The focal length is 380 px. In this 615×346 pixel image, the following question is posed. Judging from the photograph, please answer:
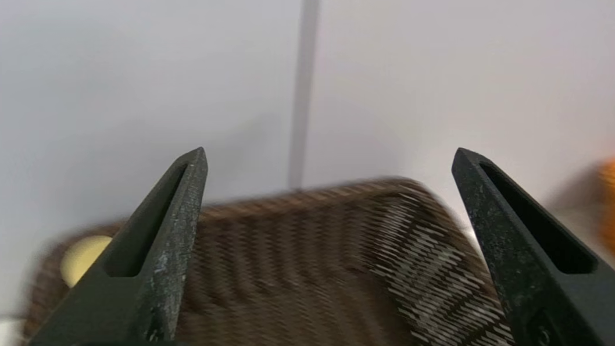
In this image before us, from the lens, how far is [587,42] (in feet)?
0.927

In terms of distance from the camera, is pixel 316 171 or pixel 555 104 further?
pixel 555 104

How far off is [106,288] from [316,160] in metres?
0.220

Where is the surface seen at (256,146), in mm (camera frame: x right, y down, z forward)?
(-36, -18, 258)

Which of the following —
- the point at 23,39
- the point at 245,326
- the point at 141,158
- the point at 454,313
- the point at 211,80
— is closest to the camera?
the point at 23,39

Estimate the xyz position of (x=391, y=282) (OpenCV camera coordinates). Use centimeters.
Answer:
(7.6, 9.9, 34.2)

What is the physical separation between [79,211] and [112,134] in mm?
72

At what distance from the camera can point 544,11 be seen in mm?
251

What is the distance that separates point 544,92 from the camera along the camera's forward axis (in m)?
0.307

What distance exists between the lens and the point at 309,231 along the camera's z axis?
317 millimetres

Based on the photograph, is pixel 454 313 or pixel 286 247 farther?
pixel 286 247

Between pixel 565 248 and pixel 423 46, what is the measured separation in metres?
0.183

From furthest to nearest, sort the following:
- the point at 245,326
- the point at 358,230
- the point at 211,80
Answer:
the point at 358,230
the point at 245,326
the point at 211,80

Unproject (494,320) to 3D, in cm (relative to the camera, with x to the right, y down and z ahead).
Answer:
(12.4, 9.8, 25.1)

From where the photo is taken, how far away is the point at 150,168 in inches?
9.62

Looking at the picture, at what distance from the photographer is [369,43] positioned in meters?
0.228

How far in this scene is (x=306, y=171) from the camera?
0.951 ft

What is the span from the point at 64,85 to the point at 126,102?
0.031 m

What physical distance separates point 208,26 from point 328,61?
0.075 meters

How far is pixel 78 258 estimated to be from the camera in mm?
239

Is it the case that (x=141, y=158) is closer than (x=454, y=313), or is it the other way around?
(x=141, y=158)

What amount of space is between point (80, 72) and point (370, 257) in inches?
10.90

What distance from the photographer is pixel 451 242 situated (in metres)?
0.285
